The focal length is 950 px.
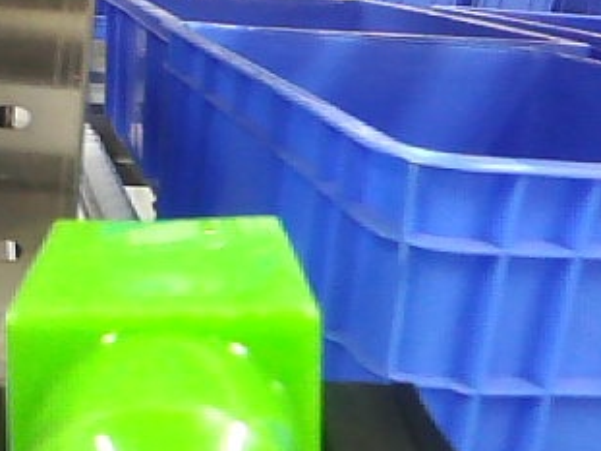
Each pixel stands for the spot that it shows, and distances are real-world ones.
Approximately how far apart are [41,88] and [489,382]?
176mm

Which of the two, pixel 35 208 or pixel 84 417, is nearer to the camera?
pixel 84 417

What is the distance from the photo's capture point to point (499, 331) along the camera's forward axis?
0.330 m

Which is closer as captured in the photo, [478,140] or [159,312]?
[159,312]

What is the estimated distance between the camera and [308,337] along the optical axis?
0.095 metres

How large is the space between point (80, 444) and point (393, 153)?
242mm

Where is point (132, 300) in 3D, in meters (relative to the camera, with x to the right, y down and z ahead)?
(-0.017, 0.008, 0.094)

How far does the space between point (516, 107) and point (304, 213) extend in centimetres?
41.8

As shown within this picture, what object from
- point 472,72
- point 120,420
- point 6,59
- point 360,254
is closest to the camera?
point 120,420

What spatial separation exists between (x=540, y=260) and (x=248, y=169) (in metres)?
0.181

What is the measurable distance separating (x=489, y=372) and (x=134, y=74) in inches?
19.77

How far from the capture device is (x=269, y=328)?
0.094m

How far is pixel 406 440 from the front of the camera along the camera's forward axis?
0.332 ft

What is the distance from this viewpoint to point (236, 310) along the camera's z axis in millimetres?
94

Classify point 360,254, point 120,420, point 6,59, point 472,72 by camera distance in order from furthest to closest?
point 472,72 > point 360,254 > point 6,59 > point 120,420

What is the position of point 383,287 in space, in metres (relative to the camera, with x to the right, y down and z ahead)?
(0.027, 0.021, 0.330)

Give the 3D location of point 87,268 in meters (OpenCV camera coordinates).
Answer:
(-0.023, 0.005, 0.101)

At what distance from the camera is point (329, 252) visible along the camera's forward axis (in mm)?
372

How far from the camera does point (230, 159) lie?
49.8cm

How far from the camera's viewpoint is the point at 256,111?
45.5 cm

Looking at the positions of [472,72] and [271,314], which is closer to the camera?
[271,314]

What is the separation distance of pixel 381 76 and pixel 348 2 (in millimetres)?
452

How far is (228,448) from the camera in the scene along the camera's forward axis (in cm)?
8.4
